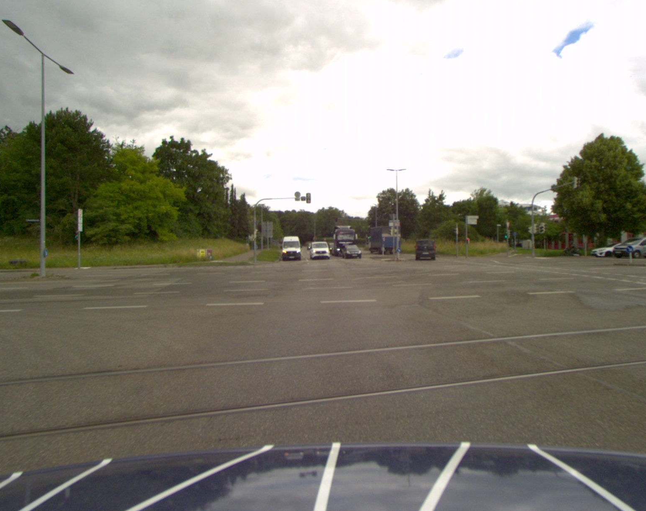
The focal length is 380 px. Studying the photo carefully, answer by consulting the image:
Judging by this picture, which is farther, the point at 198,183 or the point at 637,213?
the point at 198,183

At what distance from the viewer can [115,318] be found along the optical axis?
31.0 ft

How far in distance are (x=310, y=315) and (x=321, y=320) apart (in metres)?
0.75

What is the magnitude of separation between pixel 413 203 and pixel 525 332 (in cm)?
6343

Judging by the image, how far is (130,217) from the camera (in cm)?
4336

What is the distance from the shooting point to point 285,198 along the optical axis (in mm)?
35349

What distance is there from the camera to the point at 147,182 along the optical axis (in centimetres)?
4754

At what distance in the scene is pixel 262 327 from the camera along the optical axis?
7.89m

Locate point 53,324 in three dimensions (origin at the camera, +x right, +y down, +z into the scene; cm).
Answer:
(-616, 157, 902)

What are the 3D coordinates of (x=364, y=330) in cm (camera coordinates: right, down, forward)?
(101, 182, 924)

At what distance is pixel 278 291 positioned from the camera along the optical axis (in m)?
14.2

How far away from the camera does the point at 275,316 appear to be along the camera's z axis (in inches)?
356

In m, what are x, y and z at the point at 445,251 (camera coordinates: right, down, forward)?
(17.25, -0.54, 53.05)

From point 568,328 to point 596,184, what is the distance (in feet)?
123

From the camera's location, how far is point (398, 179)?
3436 cm

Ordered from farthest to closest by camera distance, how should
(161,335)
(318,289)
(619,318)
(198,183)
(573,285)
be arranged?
(198,183) > (573,285) > (318,289) > (619,318) > (161,335)

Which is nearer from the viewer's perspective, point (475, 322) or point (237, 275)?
point (475, 322)

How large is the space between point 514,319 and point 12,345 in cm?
1108

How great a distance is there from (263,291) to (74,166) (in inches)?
1485

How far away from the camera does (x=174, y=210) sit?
4804 centimetres

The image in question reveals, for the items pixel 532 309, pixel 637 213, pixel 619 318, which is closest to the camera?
pixel 619 318

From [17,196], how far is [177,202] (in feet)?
59.1

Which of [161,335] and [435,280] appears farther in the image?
[435,280]
